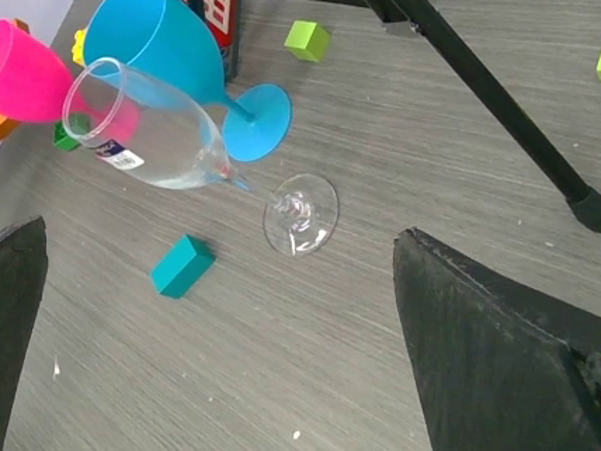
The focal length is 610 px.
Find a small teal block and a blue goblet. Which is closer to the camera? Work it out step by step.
Small teal block: at (187, 259), depth ≈ 50.5 cm
Blue goblet: at (146, 6), depth ≈ 45.8 cm
Depths: 45.8 < 50.5
Closer to the camera: blue goblet
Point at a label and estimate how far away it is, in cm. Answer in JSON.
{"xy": [113, 153], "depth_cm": 32.9}
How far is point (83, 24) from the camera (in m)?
0.803
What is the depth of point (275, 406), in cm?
43.3
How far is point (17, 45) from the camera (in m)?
0.537
